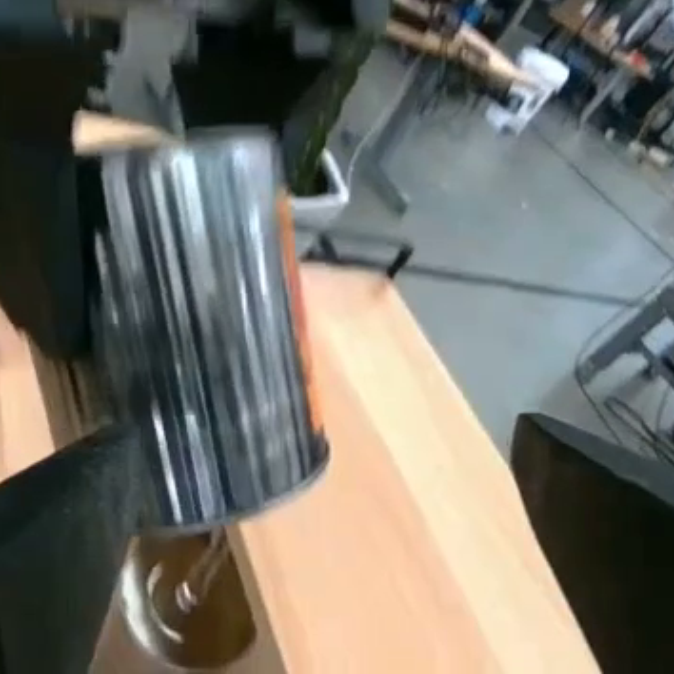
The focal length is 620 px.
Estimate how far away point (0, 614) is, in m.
0.061
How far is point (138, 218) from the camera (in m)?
0.134
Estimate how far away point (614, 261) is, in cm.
386.6
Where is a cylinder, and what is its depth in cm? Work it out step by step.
Location: (208, 332)
Endpoints: (167, 143), (232, 520)
Apparent span = √((232 − 167)² + (520 − 143)²) = 383 px
True span ≈ 8.8 cm
Distance = focal length × true span / apparent span = 620 × 8.8 / 383 = 14.2 cm
